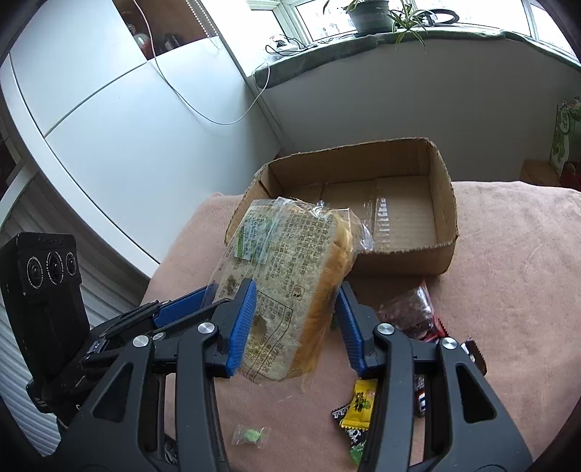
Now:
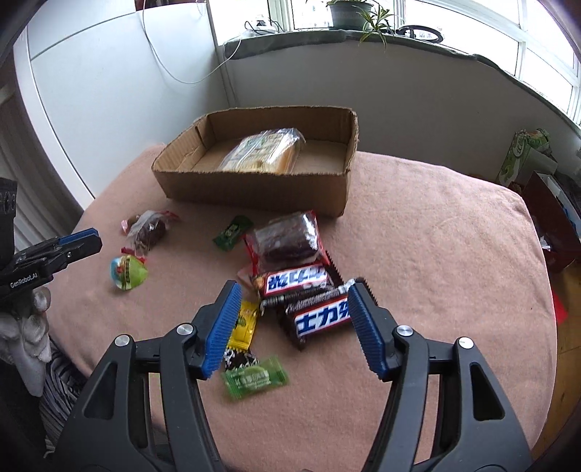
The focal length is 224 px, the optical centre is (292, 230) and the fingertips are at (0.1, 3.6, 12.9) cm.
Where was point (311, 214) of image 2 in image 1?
[423, 290]
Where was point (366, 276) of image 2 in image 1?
[474, 333]
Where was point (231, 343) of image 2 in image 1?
[357, 424]
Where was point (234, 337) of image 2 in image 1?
[359, 418]
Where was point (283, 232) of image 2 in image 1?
[400, 314]
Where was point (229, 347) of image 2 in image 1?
[355, 428]
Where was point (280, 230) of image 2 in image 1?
[397, 312]
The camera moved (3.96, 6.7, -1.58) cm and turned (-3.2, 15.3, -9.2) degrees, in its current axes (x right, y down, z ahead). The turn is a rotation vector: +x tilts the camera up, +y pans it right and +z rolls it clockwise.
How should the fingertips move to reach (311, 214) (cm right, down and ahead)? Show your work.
Same point in image 1: (423, 290)
Lens distortion: too large to triangulate
Estimated depth ≈ 20.6 cm
Right of the camera = (x - centre x) · depth / focal length = (311 - 292) · 20.6 / 224 = 1.7 cm
Down from the camera = (y - centre y) · depth / focal length = (214 - 230) · 20.6 / 224 = -1.5 cm
Offset = (right, down, depth) - fingertips = (1.7, -1.5, 20.6) - (0.1, 3.6, 12.9) = (1.6, -5.1, 7.7) cm
Would closing now pinch that exact spot? no
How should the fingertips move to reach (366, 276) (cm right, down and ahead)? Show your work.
Same point in image 1: (474, 333)
Lens distortion: too large to triangulate
Estimated depth ≈ 19.6 cm
Right of the camera ≈ 6.9 cm
Down from the camera ≈ 4.2 cm
Offset = (right, down, depth) - fingertips = (6.9, 4.2, 19.6) - (0.1, 3.6, 12.9) = (6.8, 0.6, 6.7) cm
Would closing now pinch that exact spot? no
